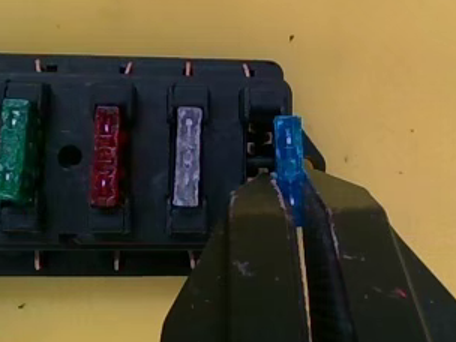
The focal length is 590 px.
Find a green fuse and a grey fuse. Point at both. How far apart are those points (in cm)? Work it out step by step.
Green fuse: at (17, 158), depth ≈ 11.5 cm
Grey fuse: at (189, 116), depth ≈ 12.4 cm
Gap in the image plane ≈ 3.4 cm
Depth gap = 12.4 − 11.5 = 0.9 cm
Distance = √(gap in the image plane² + depth gap²) = √(3.4² + 0.9²) = 3.5 cm
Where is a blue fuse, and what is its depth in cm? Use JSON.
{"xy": [290, 150], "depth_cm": 11.2}
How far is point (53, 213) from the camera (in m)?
0.12
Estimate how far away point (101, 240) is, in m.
0.12
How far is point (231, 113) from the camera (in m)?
0.13
